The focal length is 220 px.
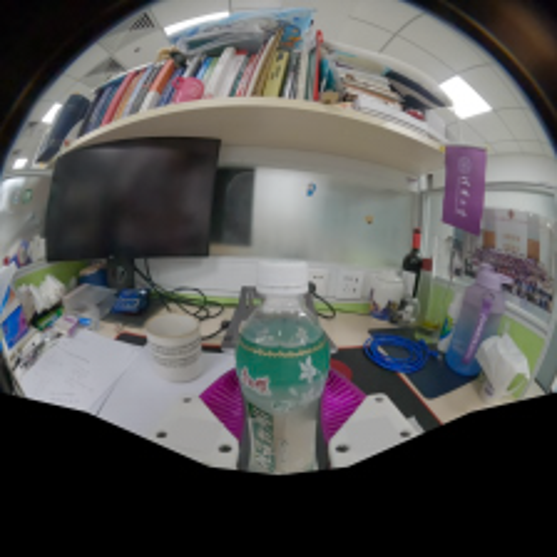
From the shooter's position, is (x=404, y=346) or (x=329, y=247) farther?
(x=329, y=247)

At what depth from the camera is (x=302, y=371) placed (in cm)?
9.6

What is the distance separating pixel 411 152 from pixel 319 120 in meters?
0.253

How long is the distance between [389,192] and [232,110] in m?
0.525

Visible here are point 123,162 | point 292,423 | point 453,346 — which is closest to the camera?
point 292,423

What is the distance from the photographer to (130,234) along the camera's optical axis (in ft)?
1.483

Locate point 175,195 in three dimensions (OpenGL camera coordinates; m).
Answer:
(-0.260, 0.206, -0.473)

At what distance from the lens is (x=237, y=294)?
2.030 ft

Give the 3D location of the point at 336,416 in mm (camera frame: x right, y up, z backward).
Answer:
(27, -65, -85)

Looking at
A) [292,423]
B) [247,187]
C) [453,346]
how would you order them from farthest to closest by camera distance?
1. [247,187]
2. [453,346]
3. [292,423]

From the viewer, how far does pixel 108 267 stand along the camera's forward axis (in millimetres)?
496

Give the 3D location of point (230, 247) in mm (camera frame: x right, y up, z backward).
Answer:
(-142, 88, -615)

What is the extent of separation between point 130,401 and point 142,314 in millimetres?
306

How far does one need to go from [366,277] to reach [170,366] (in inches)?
22.25

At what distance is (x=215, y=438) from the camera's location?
0.215ft

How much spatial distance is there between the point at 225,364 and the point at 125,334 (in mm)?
253

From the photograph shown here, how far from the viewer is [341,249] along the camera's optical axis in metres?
0.636

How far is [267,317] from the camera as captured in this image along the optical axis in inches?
4.28

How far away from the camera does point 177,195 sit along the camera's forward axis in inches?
18.70

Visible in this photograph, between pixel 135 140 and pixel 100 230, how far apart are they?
251 millimetres

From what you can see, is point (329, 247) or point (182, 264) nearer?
point (182, 264)

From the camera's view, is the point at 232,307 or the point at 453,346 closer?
the point at 453,346

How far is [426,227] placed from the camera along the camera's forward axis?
580mm
